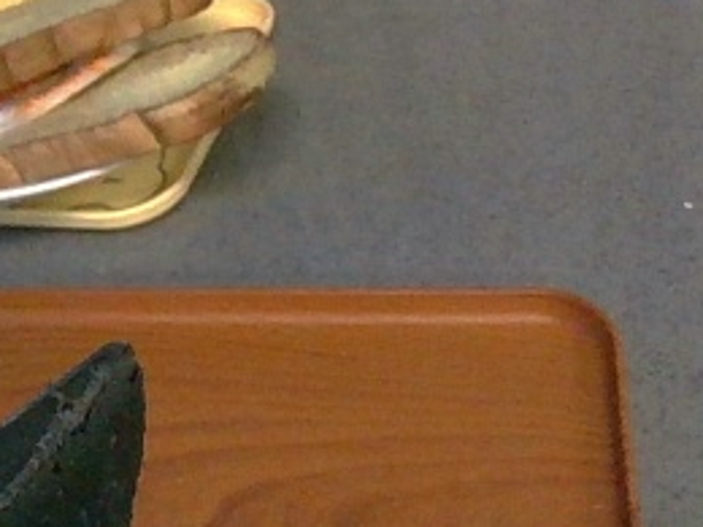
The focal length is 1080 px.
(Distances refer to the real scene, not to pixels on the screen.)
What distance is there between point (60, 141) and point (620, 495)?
28.5 cm

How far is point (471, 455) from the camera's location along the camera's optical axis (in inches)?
15.57

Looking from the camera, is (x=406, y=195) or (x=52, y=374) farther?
(x=406, y=195)

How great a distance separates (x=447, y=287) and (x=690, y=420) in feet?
0.394

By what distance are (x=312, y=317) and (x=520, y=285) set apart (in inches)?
3.52

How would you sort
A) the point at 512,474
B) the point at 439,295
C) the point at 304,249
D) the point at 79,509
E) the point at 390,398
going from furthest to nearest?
1. the point at 304,249
2. the point at 439,295
3. the point at 390,398
4. the point at 512,474
5. the point at 79,509

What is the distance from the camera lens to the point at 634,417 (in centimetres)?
40.3

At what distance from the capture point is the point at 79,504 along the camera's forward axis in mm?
93

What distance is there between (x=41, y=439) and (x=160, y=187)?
18.02 inches

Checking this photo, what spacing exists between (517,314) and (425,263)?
55 millimetres

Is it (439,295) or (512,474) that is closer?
(512,474)

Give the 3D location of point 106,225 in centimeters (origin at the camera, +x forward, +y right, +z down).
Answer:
(52.3, -11.2, -1.9)

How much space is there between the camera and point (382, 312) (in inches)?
17.95

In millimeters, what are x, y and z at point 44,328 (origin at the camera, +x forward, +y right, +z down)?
(473, -125, 25)

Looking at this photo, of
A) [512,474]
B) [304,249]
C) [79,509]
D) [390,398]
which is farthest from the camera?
[304,249]

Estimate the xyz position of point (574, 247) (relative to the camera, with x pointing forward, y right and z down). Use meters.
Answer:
(0.480, 0.101, -0.007)

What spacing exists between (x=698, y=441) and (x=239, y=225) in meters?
0.234

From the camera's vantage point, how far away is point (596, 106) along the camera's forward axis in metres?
0.568

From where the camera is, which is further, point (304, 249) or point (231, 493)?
point (304, 249)

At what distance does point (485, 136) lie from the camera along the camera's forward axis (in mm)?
556

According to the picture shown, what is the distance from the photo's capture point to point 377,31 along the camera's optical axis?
0.656 meters

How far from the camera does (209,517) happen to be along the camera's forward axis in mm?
389

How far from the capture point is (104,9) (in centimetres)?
52.8
